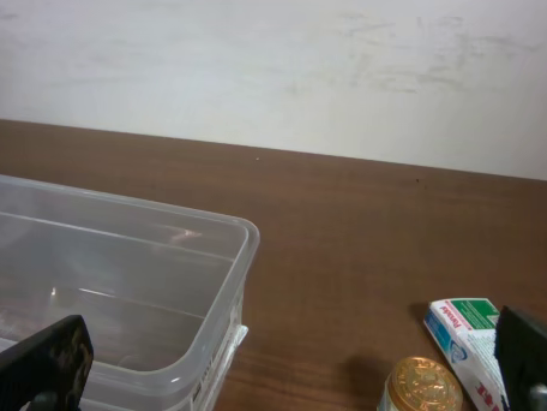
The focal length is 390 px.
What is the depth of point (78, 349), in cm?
8.7
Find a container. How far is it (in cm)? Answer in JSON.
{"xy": [60, 250], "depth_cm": 32.0}
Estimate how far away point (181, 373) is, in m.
0.170
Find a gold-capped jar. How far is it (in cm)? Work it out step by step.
Position in the image: (422, 388)
Edge pixels: (385, 383), (458, 383)
Span in pixels = 458 - 385 = 73 px
Actual span ≈ 4.2 cm
Distance from the camera = focal length · actual span / span in pixels = 390 · 4.2 / 73 = 22.4 cm
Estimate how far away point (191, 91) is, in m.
0.618
